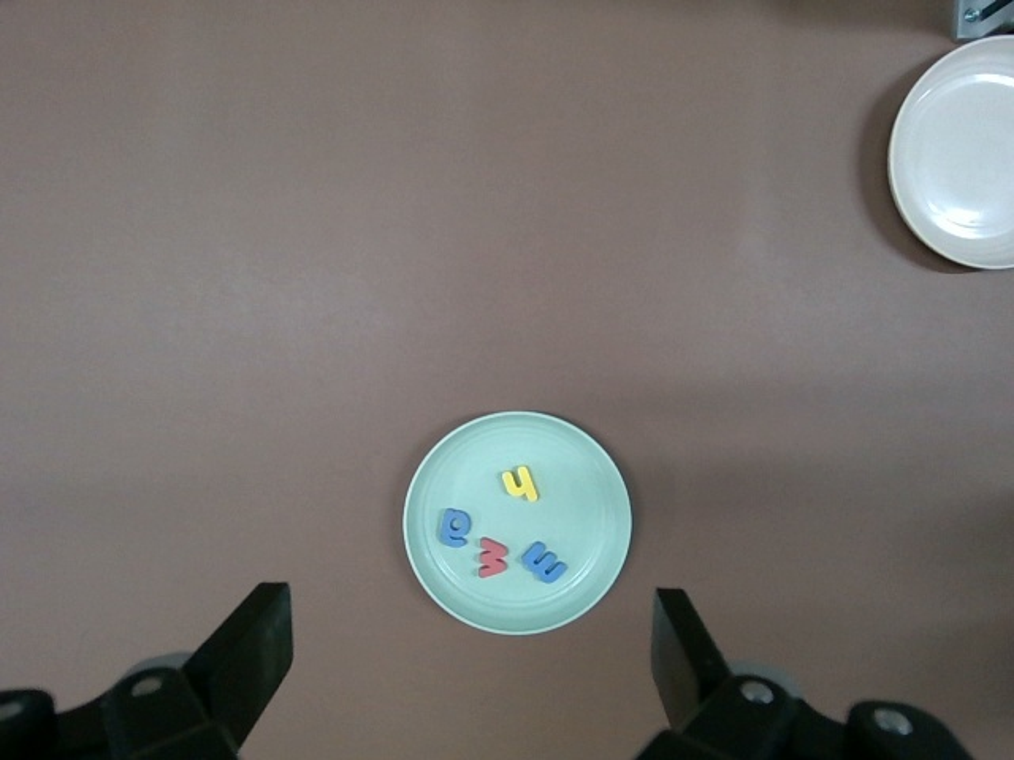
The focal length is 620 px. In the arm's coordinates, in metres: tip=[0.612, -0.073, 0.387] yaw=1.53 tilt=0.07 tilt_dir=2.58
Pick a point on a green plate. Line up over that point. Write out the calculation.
Green plate: at (561, 529)
Spot straight below the gripper: (486, 444)
Gap right in the image ≈ 0.067 m
Gap up in the image ≈ -0.079 m
Image right, in the arm's axes = (cos(yaw), sin(yaw)) = (cos(1.53), sin(1.53)) = (0.041, 0.999)
Image up, in the arm's axes = (-sin(yaw), cos(yaw)) = (-0.999, 0.041)
Move = gap right · image right + gap up · image up = 0.067 · (0.041, 0.999) + (-0.079) · (-0.999, 0.041) = (0.082, 0.064) m
New position = tip + move = (0.612, -0.073) + (0.082, 0.064) = (0.694, -0.009) m
Distance to move = √(0.082² + 0.064²) = 0.104 m
Lined up to begin with (within 0.02 m)? 0.104 ≥ 0.02, so no
